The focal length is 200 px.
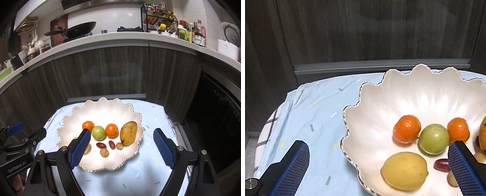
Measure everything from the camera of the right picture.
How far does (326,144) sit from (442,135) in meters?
0.189

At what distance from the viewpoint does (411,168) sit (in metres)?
0.236

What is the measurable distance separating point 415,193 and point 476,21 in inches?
19.94

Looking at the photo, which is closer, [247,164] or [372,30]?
[372,30]

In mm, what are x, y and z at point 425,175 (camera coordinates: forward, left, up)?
(240, -77, -101)

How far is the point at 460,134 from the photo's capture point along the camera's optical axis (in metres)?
0.286

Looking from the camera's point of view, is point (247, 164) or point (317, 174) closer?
point (317, 174)

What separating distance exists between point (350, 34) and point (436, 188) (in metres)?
0.441

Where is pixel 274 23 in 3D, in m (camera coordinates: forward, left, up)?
(0.506, 0.265, 0.207)

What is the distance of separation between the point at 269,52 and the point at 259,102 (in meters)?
0.244

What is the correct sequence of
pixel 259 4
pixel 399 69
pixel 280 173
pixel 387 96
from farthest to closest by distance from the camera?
pixel 399 69 → pixel 259 4 → pixel 387 96 → pixel 280 173

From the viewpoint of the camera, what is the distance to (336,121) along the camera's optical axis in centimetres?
37.1

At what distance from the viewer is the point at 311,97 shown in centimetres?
41.7

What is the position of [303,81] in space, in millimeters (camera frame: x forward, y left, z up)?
(643, 207, 52)

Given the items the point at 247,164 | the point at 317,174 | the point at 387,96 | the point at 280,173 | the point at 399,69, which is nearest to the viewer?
the point at 280,173

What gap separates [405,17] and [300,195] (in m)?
0.480

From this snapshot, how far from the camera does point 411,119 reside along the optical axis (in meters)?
0.303

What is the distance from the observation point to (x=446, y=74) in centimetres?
36.5

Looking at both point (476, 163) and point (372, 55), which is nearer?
point (476, 163)

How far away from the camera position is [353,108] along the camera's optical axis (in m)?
0.313

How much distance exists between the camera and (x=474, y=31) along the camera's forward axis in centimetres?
52.3

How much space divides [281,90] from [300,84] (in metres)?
0.089

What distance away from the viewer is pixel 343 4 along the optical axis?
48.0 cm
